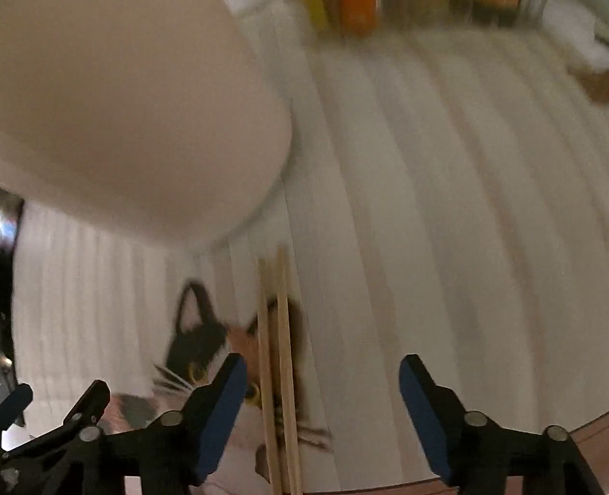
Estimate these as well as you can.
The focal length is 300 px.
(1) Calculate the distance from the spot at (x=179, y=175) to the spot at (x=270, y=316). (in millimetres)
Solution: 96
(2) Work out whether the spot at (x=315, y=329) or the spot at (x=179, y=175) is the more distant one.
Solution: spot at (x=315, y=329)
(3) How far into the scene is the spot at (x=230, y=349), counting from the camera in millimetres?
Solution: 177
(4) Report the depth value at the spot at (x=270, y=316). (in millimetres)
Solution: 174
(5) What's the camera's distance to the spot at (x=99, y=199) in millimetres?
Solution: 115
